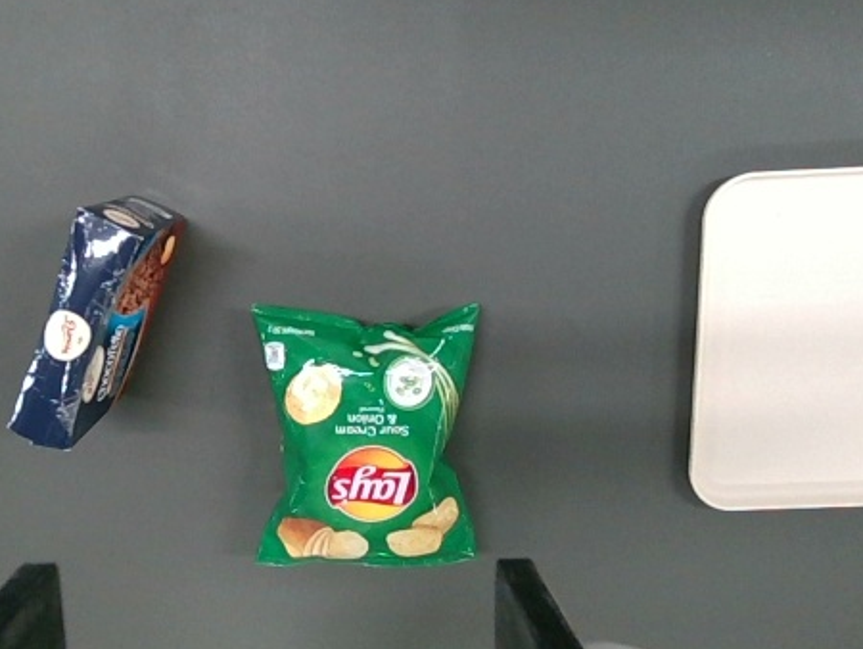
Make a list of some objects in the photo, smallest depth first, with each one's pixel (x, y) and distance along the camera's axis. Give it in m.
dark blue snack box: [117, 254], 0.452 m
green chip bag: [369, 413], 0.518 m

